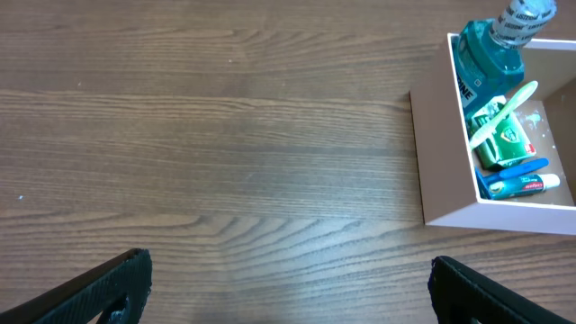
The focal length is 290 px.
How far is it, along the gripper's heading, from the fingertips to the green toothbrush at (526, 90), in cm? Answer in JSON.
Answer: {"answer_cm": 28.2}
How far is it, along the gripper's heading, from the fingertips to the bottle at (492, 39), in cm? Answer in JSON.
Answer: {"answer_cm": 20.5}
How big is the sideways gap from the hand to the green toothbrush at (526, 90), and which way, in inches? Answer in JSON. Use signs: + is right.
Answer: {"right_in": 11.3}
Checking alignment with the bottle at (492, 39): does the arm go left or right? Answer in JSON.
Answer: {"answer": "right"}
